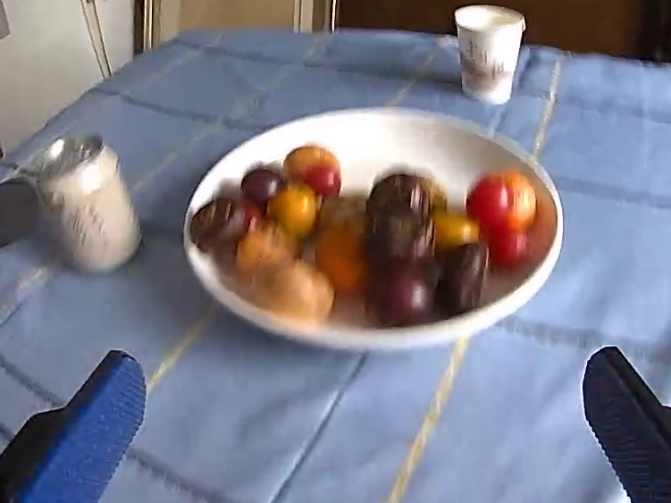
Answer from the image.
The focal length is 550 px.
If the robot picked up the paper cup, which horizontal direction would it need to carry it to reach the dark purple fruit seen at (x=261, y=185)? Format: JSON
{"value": "left"}
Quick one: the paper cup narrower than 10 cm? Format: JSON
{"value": true}
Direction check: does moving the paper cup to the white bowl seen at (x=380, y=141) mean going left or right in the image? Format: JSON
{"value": "left"}
